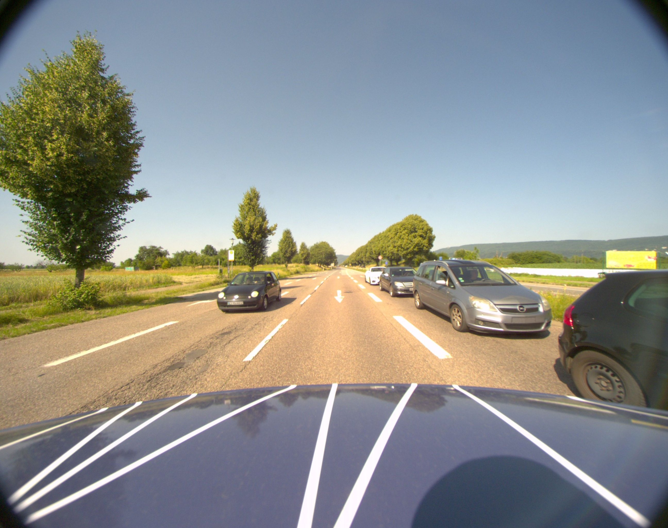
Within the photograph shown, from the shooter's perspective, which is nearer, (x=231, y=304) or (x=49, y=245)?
(x=231, y=304)

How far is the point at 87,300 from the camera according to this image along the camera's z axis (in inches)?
366

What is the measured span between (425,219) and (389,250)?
47.9 ft

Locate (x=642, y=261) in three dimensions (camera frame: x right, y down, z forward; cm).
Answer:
(2674, -42, 2041)

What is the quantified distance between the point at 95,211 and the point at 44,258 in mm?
2634

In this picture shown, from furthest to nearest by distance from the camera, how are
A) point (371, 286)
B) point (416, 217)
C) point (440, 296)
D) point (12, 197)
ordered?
point (416, 217) > point (371, 286) > point (12, 197) > point (440, 296)

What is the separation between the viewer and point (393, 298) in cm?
1093

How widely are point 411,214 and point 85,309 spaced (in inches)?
2891

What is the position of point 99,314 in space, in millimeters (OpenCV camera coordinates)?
(-9331, 1899, 9281)

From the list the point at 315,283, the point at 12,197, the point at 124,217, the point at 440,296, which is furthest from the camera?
the point at 315,283

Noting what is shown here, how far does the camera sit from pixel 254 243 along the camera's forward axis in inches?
1128

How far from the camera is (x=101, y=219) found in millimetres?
9269

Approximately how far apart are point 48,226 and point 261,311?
839cm

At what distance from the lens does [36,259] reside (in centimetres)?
903

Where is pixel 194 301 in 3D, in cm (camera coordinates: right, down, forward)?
(-765, 189, 1272)

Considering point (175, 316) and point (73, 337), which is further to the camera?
point (175, 316)

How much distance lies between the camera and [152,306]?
1147 centimetres

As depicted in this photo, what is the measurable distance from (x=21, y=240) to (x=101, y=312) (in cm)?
367

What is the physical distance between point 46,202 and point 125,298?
5019 mm

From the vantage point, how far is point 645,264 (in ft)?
66.6

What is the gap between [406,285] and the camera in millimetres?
10511

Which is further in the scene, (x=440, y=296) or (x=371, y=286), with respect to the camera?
(x=371, y=286)

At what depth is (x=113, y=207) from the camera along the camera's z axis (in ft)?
35.1
